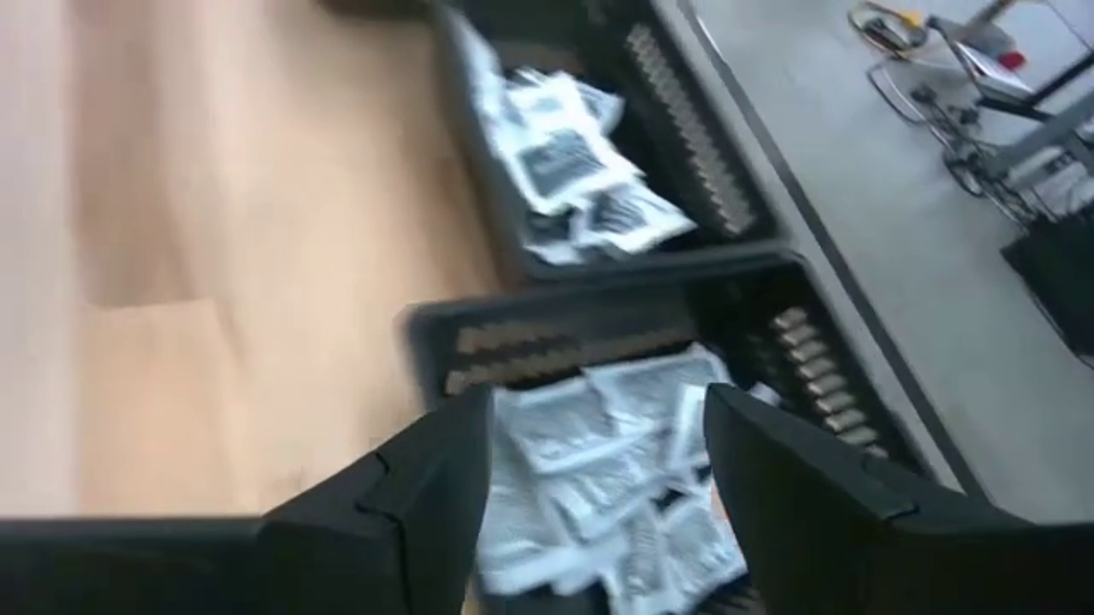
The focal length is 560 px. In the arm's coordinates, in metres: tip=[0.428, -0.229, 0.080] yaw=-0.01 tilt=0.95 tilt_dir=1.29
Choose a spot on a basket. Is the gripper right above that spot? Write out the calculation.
Basket: pixel (518, 340)
Going straight down, the gripper lands at: (496, 488)
Gap right in the image ≈ 0.000 m
Gap up in the image ≈ 0.040 m
Image right, in the arm's axes = (cos(yaw), sin(yaw)) = (cos(-0.01), sin(-0.01)) = (1.000, -0.010)
Image up, in the arm's axes = (-sin(yaw), cos(yaw)) = (0.010, 1.000)
Move = gap right * image right + gap up * image up = 0.000 * (1.000, -0.010) + 0.040 * (0.010, 1.000) = (0.000, 0.040) m
New position = tip + move = (0.428, -0.229) + (0.000, 0.040) = (0.428, -0.189) m
Distance to move = sqrt(0.000^2 + 0.040^2) = 0.040 m
Lined up (within 0.02 m)? 0.040 >= 0.02, so no
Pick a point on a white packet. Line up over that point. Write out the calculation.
White packet: pixel (640, 385)
Going straight down, the gripper lands at: (496, 488)
Gap right in the image ≈ 0.055 m
Gap up in the image ≈ 0.044 m
Image right, in the arm's axes = (cos(yaw), sin(yaw)) = (cos(-0.01), sin(-0.01)) = (1.000, -0.010)
Image up, in the arm's axes = (-sin(yaw), cos(yaw)) = (0.010, 1.000)
Move = gap right * image right + gap up * image up = 0.055 * (1.000, -0.010) + 0.044 * (0.010, 1.000) = (0.055, 0.043) m
New position = tip + move = (0.428, -0.229) + (0.055, 0.043) = (0.483, -0.186) m
Distance to move = sqrt(0.055^2 + 0.043^2) = 0.070 m
Lined up to begin with (within 0.02 m)? 0.070 >= 0.02, so no
